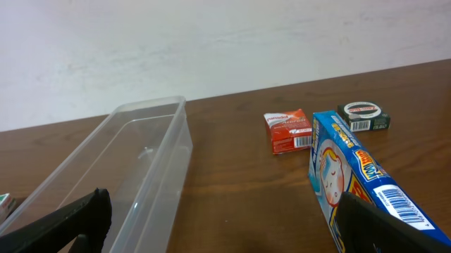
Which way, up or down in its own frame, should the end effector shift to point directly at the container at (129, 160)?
It's down.
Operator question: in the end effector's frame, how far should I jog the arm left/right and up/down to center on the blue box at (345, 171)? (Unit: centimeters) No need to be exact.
You'd move 11 centimeters to the right and 5 centimeters down.
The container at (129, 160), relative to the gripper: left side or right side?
Left, no doubt.
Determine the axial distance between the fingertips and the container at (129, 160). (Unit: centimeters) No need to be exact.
Around 27 centimeters to go.
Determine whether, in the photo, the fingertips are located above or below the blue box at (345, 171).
In the photo, the fingertips are below the blue box at (345, 171).
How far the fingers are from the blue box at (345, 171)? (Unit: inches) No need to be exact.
Around 6 inches, I'd say.
